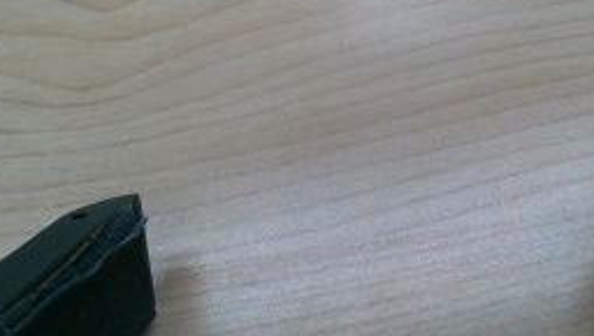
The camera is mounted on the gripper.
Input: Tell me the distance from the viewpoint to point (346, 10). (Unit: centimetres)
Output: Point (346, 10) sits about 13.9 centimetres away.
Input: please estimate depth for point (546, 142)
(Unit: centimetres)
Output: Somewhere near 11.6 centimetres.
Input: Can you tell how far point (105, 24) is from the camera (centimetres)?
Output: 14.4 centimetres, roughly.
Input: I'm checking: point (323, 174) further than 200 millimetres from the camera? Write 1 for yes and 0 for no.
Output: 0
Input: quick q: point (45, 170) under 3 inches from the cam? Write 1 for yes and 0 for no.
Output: 0
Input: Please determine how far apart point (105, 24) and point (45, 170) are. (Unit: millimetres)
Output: I get 44 millimetres.
